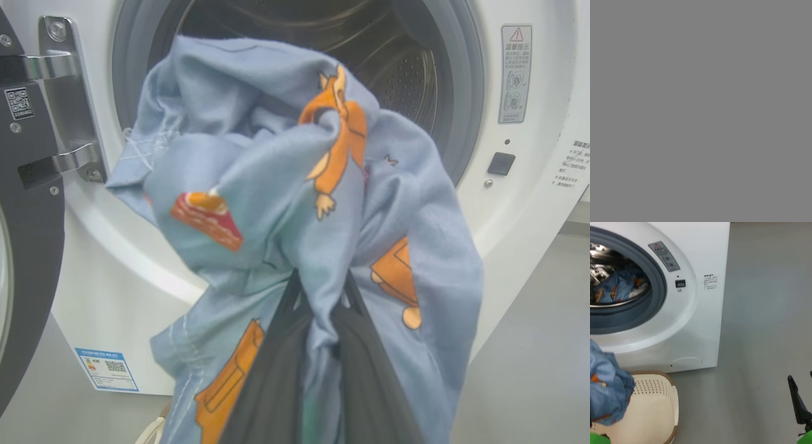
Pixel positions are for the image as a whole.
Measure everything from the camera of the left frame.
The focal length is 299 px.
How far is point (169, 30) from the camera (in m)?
0.23
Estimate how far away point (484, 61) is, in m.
0.24
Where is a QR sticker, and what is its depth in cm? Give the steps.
Pixel: (18, 103)
Endpoints: (14, 88), (24, 118)
Apparent span = sqrt((24 - 14)^2 + (118 - 88)^2) = 32 px
True span: about 2.0 cm
Distance = focal length * true span / apparent span = 299 * 2.0 / 32 = 18.7 cm
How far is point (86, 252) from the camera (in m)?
0.30
